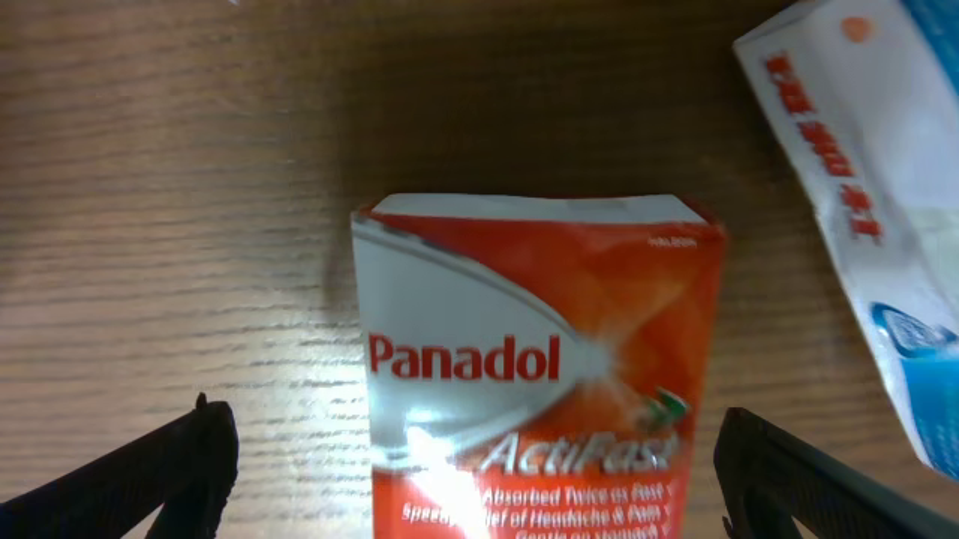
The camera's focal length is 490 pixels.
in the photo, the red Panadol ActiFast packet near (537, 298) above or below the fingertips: above
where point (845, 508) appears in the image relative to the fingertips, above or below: below
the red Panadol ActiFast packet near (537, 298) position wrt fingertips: 12 mm right; 28 mm up; 8 mm forward
